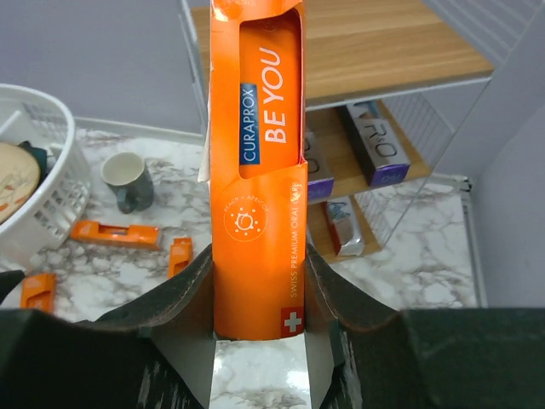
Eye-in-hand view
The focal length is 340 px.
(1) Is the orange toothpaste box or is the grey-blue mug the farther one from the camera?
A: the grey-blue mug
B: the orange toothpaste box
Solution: A
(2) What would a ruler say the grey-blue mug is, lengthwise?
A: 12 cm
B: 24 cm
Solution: A
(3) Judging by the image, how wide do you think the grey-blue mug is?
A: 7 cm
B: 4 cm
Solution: A
